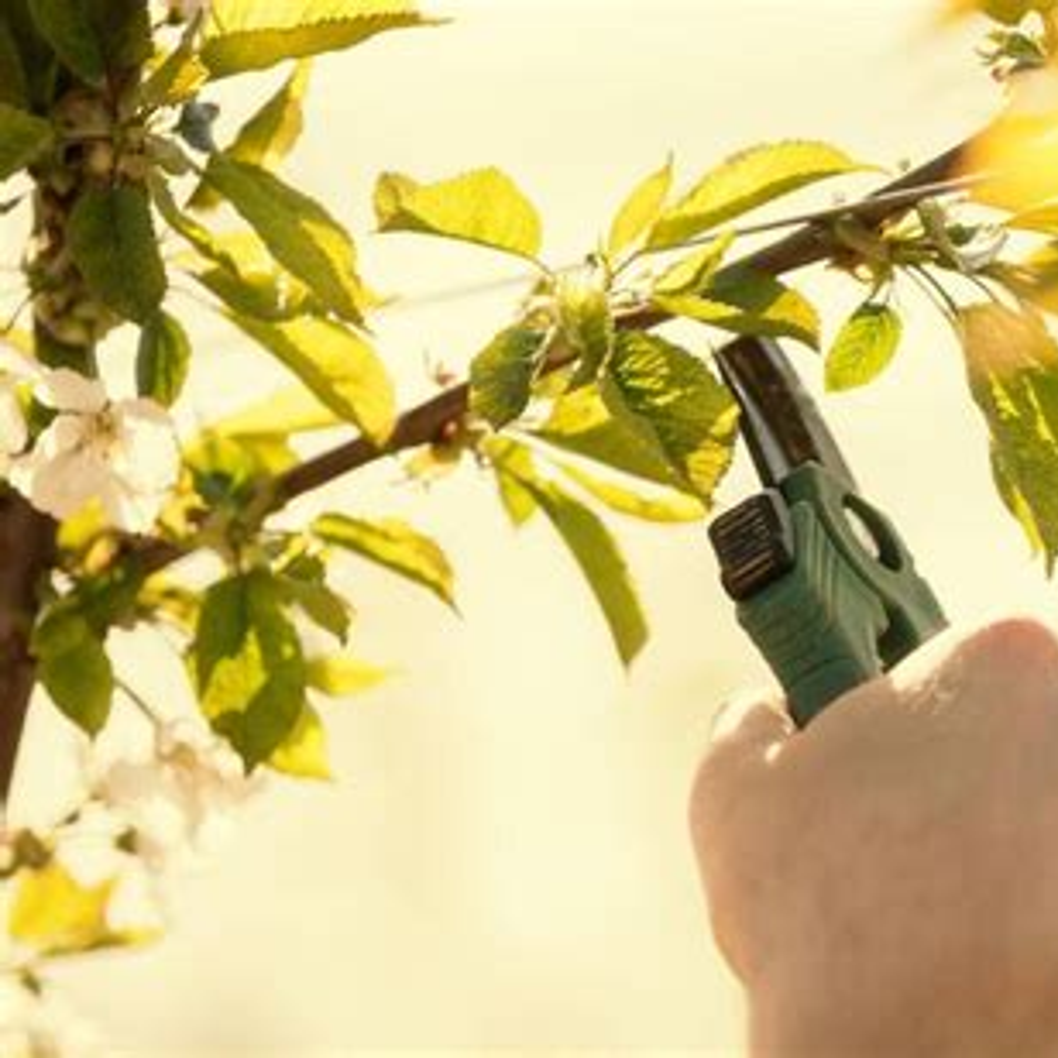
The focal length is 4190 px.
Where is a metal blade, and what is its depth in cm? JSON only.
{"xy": [778, 410], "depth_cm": 85.1}
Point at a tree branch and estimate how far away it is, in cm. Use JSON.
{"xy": [626, 321], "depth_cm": 83.2}
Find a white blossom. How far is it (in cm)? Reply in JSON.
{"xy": [173, 791], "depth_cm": 99.4}
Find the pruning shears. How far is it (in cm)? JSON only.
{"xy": [812, 547], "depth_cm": 79.5}
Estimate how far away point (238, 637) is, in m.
0.890
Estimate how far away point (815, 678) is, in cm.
77.2
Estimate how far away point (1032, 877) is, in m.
0.725
